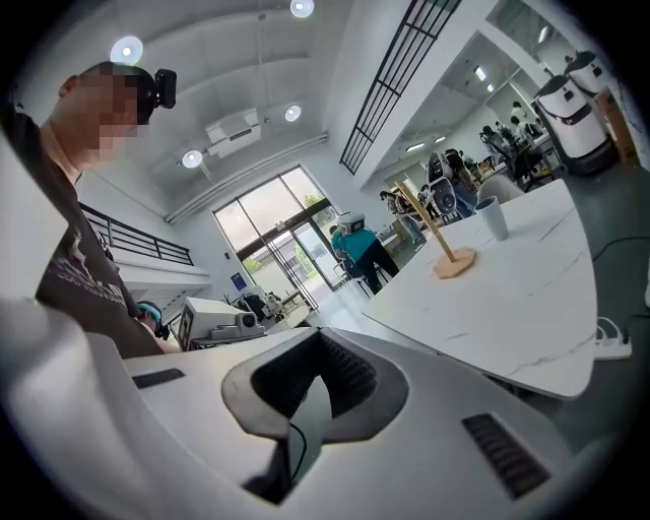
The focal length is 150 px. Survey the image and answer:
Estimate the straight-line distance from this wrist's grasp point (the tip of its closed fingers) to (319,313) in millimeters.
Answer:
3851

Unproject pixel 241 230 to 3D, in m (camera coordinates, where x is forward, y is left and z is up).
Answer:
(4.357, 2.465, 0.778)

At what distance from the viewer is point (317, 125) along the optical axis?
455.7 centimetres

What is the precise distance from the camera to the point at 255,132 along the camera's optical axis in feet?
11.231

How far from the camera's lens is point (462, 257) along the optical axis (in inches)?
15.70

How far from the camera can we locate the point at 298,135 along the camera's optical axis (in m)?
4.607

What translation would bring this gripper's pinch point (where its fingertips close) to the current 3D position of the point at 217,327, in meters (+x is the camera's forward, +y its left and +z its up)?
(0.046, 0.116, -0.033)

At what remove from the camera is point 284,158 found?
4646 millimetres

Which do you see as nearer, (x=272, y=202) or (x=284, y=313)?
(x=284, y=313)

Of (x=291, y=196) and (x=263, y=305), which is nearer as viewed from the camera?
(x=263, y=305)

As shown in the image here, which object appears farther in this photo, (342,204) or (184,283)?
(342,204)

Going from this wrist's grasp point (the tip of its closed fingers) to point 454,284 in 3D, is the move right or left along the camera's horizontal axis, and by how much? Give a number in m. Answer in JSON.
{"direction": "right", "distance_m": 0.381}

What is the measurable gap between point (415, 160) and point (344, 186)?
310.7 cm

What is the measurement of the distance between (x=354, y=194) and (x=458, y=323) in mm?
5233

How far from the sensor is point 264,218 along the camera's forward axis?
179.33 inches

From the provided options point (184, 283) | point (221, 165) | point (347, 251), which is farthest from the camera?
point (221, 165)

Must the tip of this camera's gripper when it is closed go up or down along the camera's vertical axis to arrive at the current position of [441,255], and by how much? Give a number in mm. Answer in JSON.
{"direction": "up", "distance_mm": 53}

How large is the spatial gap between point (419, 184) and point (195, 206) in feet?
25.139

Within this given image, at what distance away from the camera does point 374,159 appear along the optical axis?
3.975 meters

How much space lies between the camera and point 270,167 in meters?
4.569

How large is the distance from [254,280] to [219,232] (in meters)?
1.811

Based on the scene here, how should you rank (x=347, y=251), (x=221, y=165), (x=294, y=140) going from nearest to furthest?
(x=347, y=251) < (x=221, y=165) < (x=294, y=140)

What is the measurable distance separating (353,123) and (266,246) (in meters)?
4.503

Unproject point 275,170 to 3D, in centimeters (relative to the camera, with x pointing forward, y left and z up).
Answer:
(473.4, 156.9, 291.2)

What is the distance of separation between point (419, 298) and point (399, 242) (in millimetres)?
3831

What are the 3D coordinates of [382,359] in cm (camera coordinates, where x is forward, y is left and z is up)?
(6.2, -2.9, -4.9)

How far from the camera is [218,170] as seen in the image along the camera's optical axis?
386.4 cm
